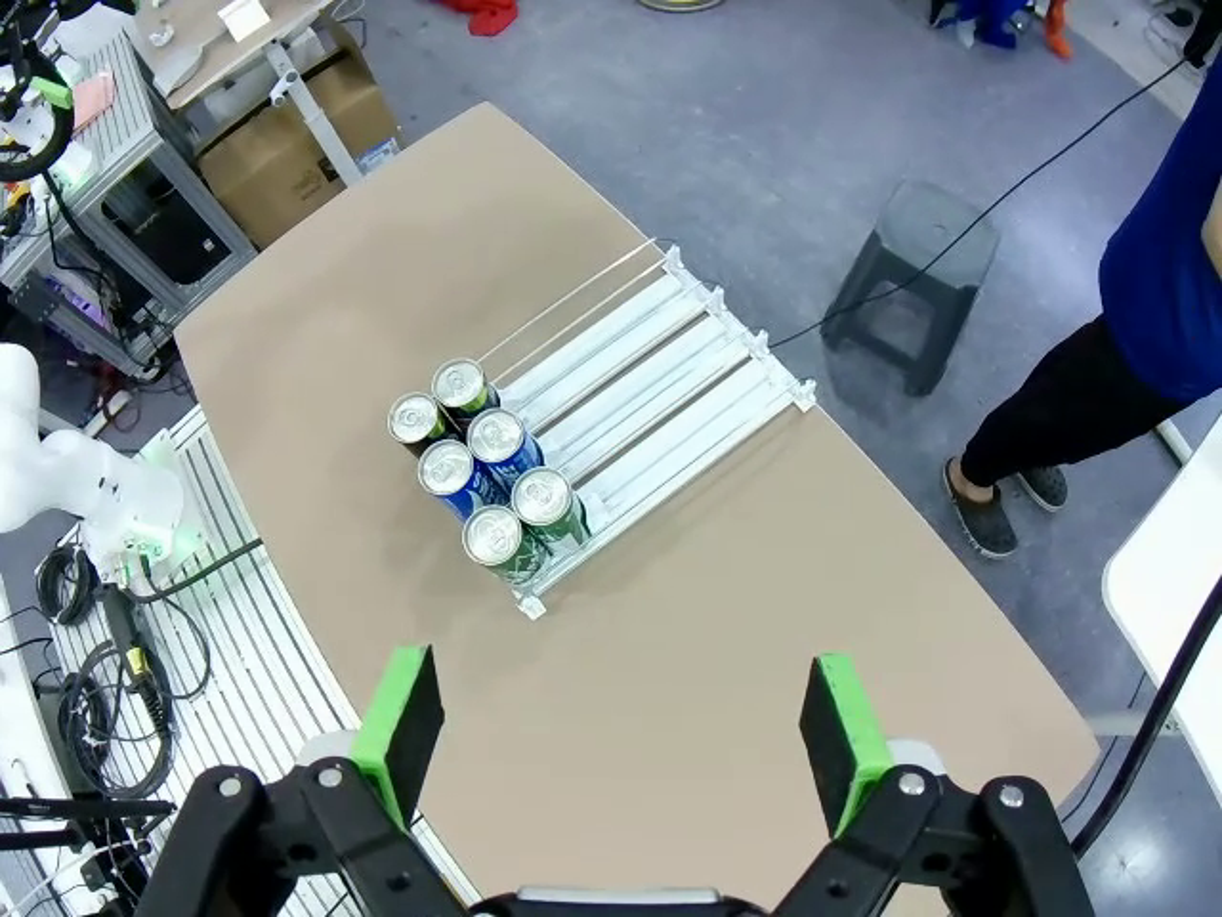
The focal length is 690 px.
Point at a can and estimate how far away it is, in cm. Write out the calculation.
Position in the image: (499, 543)
Edge pixels: (483, 564), (523, 525)
Span in pixels = √((523 - 483)² + (564 - 525)²) = 56 px
Real span ≈ 4.7 cm
Depth = focal length × real span / span in pixels = 690 × 4.7 / 56 = 57.9 cm
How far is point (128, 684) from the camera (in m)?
0.823
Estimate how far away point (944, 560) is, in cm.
65.3
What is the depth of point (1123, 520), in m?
1.429
